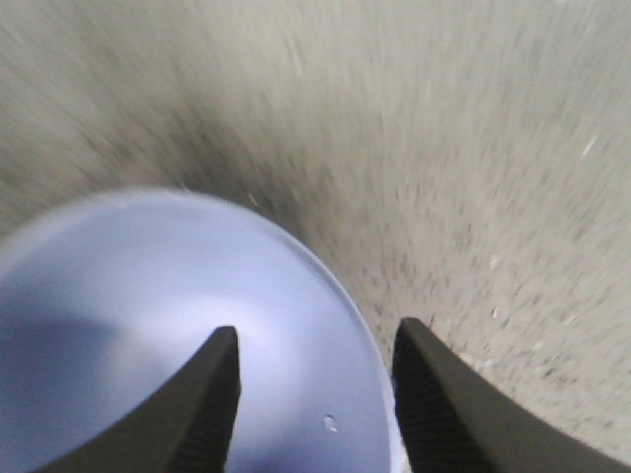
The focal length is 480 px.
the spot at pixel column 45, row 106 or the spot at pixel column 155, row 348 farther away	spot at pixel column 45, row 106
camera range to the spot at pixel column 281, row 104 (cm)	23
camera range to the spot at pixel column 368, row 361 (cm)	17
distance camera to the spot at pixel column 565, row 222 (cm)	21
